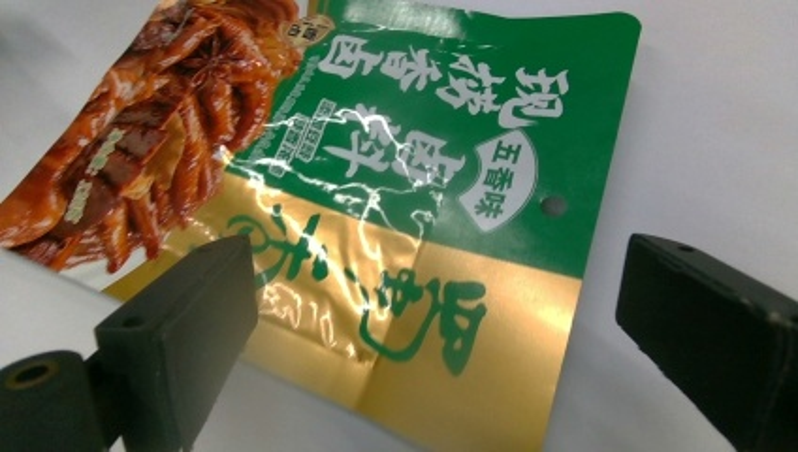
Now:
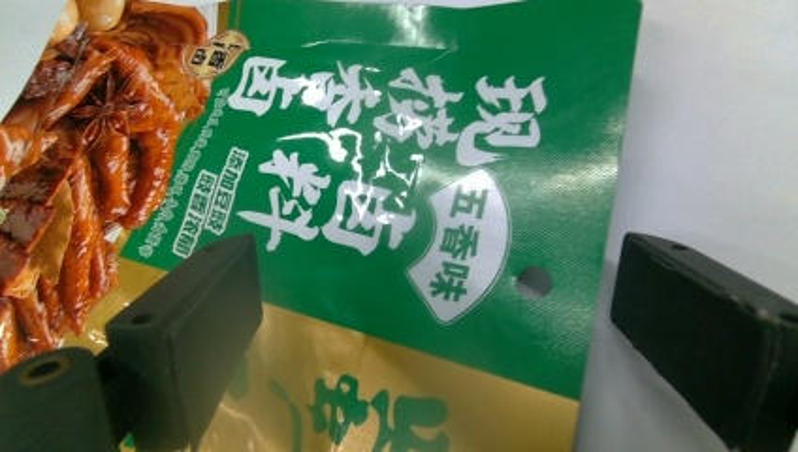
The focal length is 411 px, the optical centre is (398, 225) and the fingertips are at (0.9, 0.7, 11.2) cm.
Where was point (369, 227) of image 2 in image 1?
[428, 165]
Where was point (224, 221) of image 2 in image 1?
[312, 152]
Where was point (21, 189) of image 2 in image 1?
[136, 116]
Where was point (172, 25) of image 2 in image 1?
[266, 5]
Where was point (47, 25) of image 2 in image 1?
out of view
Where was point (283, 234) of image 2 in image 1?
[360, 165]
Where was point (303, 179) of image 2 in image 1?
[379, 127]
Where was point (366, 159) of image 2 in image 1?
[428, 117]
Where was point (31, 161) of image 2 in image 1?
[144, 96]
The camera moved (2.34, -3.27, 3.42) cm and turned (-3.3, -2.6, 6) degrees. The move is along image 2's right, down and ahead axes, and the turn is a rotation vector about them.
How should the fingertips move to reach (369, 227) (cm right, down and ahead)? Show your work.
Same point in image 1: (428, 165)
Lens distortion: small
Corrected for the turn = (428, 165) rotated by (3.3, 2.6, -6) degrees = (439, 136)
Disparity in y = 136 - 227 = -91 px
Pixels from centre = 136 - 225 = -89 px
Depth = (focal length * move down - pixels from centre * move ahead) / disparity = (411 * (-3.27) - (-89) * 3.42) / (-91) = (-1343.97 - (-304.38)) / (-91) = -1039.59 / (-91) = 11.4 cm
Right of the camera = (x - centre x) * depth / focal length = (369 - 398) * 11.4 / 411 = -0.8 cm
Down from the camera = (y - centre y) * depth / focal length = (227 - 225) * 11.4 / 411 = 0.1 cm
From the fingertips = (right, down, depth) - fingertips = (-0.8, 0.1, 11.4) - (0.9, 0.7, 11.2) = (-1.7, -0.6, 0.2) cm
Would closing now pinch that exact spot? yes
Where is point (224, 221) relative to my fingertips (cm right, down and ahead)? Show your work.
Same point in image 1: (312, 152)
Lens distortion: small
Corrected for the turn = (312, 152) rotated by (3.3, 2.6, -6) degrees = (322, 137)
Disparity in x = 322 - 224 = 98 px
Pixels from centre = 322 - 398 = -76 px
Depth = (focal length * move right - pixels from centre * move ahead) / disparity = (411 * 2.34 - (-76) * 3.42) / 98 = (961.74 - (-259.92)) / 98 = 1221.66 / 98 = 12.5 cm
Right of the camera = (x - centre x) * depth / focal length = (224 - 398) * 12.5 / 411 = -5.3 cm
Down from the camera = (y - centre y) * depth / focal length = (221 - 225) * 12.5 / 411 = -0.1 cm
From the fingertips = (right, down, depth) - fingertips = (-5.3, -0.1, 12.5) - (0.9, 0.7, 11.2) = (-6.2, -0.8, 1.3) cm
Would closing now pinch that exact spot? no
